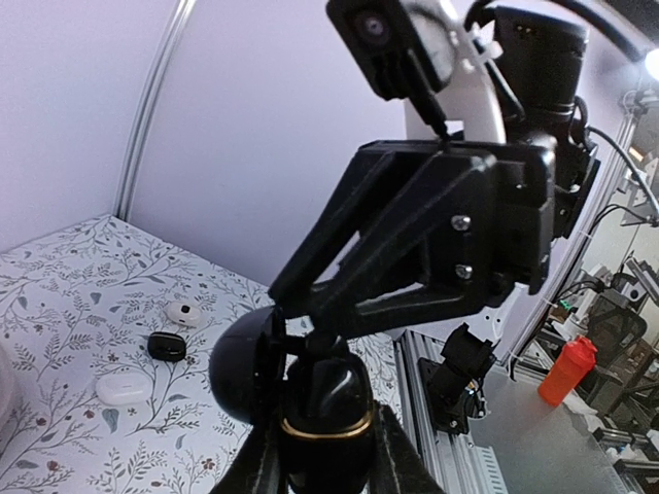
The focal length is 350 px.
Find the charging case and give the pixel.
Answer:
(324, 396)

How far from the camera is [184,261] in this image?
0.678 meters

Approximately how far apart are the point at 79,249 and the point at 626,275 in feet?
3.972

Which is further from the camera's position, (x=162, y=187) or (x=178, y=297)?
(x=162, y=187)

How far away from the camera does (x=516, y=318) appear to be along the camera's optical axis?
29.46 inches

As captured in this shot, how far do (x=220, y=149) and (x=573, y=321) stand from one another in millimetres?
1385

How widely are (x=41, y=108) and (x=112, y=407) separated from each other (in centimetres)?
46.0

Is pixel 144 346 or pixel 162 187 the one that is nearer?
pixel 144 346

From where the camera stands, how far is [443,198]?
0.112 m

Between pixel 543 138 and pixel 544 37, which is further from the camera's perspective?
pixel 543 138

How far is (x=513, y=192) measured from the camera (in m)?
0.124

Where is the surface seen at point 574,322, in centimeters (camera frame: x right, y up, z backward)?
(98.5, -32.0, -113.4)

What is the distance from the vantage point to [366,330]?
0.381ft

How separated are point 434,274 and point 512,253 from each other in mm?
34

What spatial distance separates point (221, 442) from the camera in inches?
13.17

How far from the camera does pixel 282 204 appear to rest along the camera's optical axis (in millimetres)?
722

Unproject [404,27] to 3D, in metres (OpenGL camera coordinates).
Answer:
(0.027, 0.074, -0.103)

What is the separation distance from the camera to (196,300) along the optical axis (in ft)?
1.885
